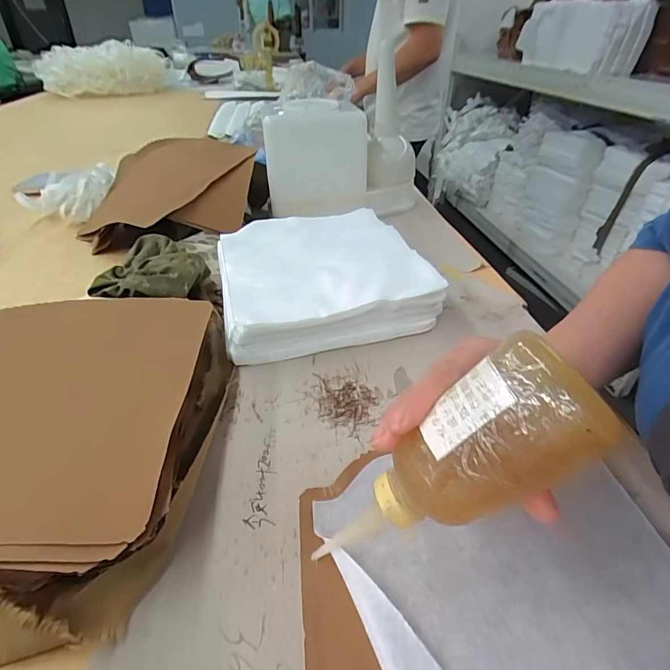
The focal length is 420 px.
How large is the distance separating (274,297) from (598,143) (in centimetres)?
187.7

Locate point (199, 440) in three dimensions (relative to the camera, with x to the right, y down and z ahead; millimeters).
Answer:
(-104, 81, 322)

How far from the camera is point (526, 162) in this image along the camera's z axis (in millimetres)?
2037

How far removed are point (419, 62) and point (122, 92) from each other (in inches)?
43.04

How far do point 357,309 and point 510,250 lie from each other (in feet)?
6.559

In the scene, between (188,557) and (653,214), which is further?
(653,214)

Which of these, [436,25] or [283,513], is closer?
[283,513]

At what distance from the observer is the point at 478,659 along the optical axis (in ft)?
0.696

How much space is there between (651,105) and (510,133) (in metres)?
1.256

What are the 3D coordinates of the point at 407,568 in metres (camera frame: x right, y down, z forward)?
(0.042, 0.137, 0.247)

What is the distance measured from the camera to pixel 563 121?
1.995 m

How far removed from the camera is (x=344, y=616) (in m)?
0.225

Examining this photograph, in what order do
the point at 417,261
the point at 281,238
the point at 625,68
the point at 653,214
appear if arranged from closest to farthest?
the point at 417,261, the point at 281,238, the point at 653,214, the point at 625,68

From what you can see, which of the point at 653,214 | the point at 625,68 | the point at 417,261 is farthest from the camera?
the point at 625,68

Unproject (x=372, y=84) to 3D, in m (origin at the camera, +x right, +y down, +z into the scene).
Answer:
(0.132, -0.872, 1.468)

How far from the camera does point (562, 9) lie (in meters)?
1.801

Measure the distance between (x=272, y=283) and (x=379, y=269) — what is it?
0.113m

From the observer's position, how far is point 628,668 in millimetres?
209

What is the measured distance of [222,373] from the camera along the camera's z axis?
38.1cm

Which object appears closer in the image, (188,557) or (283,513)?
(188,557)

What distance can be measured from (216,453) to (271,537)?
0.267 feet

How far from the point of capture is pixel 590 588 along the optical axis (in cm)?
23.6

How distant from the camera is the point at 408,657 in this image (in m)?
0.207
